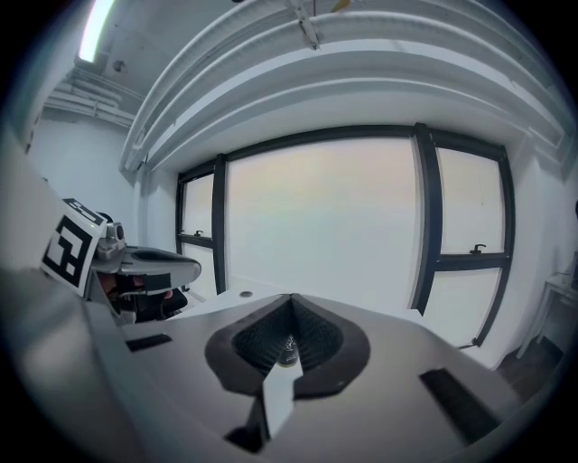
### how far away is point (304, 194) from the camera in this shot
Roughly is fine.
Roughly 100cm.

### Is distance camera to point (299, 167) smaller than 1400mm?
yep

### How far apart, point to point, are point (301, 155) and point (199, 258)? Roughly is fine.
approx 169cm

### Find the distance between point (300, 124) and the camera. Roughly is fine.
About 85cm from the camera.

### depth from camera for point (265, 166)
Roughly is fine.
Around 114cm.

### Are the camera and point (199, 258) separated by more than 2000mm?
nope

